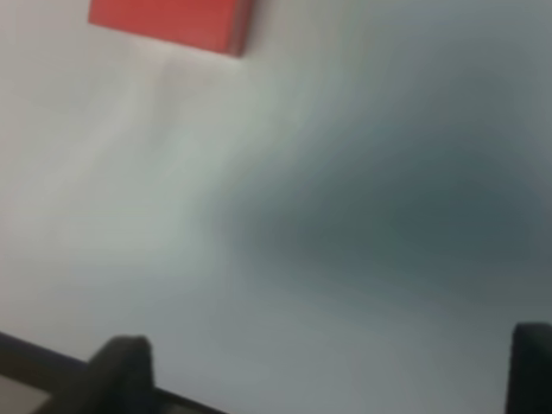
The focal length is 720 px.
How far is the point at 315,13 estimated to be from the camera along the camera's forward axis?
0.250m

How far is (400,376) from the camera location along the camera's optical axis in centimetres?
26.6

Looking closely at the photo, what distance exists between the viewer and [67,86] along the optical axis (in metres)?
0.261

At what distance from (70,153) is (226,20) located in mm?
92

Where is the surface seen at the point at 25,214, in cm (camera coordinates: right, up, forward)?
(-9.1, -0.2, 26.9)

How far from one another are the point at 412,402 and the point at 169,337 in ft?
0.304

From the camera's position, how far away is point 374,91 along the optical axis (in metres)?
0.252

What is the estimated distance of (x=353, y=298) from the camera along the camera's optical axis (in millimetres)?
263

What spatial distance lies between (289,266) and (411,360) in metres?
0.056

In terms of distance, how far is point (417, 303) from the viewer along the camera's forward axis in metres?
0.261

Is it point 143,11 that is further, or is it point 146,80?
point 146,80

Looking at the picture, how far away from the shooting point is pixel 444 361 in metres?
0.264

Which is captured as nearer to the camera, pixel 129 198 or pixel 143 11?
pixel 143 11

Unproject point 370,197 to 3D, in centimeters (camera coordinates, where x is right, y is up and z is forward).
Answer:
(3.4, 0.3, 25.8)

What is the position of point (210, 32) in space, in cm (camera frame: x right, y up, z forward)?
(-1.8, 4.9, 20.4)

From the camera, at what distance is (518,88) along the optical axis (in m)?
0.248

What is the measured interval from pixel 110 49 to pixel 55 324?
0.103 m

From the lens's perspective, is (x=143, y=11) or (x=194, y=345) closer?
(x=143, y=11)

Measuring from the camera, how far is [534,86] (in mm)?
248

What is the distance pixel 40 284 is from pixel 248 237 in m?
0.079

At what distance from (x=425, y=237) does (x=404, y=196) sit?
17mm
